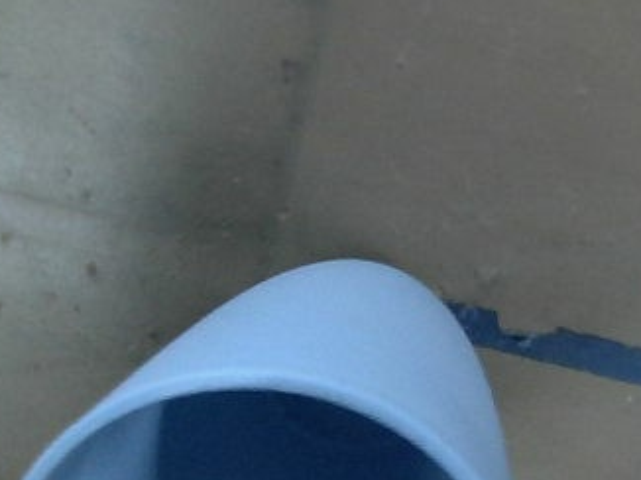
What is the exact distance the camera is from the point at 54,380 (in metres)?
0.248

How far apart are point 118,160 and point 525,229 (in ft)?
0.339

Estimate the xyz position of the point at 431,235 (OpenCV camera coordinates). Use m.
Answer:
(0.028, -0.001, 0.231)

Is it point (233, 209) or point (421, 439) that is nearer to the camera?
point (421, 439)

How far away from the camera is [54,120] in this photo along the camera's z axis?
0.234 meters

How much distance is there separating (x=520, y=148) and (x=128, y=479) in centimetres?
12.0

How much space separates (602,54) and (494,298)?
68mm

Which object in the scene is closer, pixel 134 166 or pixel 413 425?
pixel 413 425

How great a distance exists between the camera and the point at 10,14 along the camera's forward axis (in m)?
0.230

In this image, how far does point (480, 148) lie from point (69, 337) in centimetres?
11.5

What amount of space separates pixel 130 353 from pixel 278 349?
0.117 metres

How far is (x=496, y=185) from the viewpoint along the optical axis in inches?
8.92

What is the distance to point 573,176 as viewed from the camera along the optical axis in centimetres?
22.4

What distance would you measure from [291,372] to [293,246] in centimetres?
11.0

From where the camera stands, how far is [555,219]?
227 millimetres

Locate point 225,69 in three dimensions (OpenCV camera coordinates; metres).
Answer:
(-0.023, -0.042, 0.228)

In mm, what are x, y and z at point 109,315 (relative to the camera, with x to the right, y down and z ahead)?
(-53, 19, 243)

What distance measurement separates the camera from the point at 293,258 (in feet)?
0.772

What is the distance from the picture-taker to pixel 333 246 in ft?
0.767

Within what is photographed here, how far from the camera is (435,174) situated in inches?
8.95
